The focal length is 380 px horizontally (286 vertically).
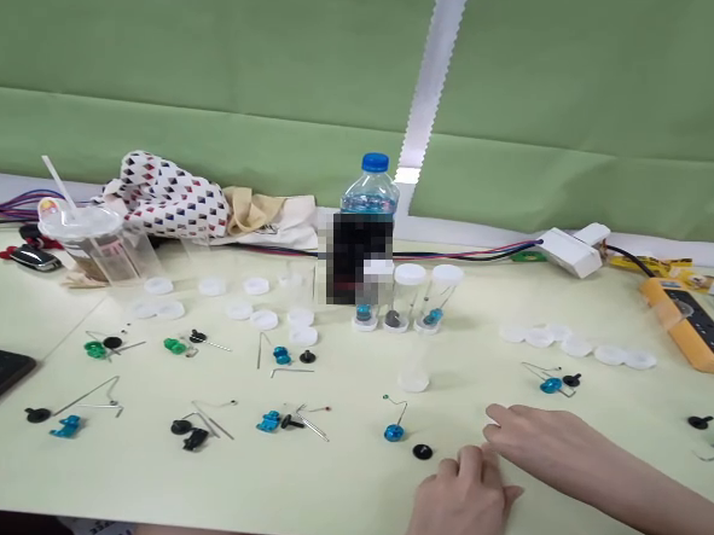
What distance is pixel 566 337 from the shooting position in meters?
0.511

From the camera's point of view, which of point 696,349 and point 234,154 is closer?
point 696,349

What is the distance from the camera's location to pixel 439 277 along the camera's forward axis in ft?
1.440

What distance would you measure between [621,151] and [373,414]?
21.90 inches

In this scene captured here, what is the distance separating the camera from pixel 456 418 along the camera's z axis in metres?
0.382

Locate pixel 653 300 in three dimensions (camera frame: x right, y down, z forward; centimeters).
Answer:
(45.8, 6.8, 59.4)

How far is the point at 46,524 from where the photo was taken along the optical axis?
2.289 ft

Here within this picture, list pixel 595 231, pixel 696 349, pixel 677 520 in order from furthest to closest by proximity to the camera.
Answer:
pixel 595 231, pixel 696 349, pixel 677 520

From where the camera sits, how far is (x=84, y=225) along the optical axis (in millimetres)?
515

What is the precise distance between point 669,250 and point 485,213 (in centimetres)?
37.8

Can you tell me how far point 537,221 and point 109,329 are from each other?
0.661 m

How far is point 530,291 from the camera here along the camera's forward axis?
60.8cm

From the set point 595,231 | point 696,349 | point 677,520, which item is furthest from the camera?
point 595,231

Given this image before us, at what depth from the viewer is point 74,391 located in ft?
1.269

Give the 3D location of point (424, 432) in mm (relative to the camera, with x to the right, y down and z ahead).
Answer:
(71, 226, 364)

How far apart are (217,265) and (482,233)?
43.9 centimetres

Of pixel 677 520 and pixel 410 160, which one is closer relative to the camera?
pixel 677 520

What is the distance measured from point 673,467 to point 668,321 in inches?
11.12

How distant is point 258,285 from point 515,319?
0.374m

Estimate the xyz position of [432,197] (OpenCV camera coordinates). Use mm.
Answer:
(119, -140, 650)

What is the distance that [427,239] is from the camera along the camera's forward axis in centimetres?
67.9

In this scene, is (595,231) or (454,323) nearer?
(454,323)

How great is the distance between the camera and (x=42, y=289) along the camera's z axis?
0.540m
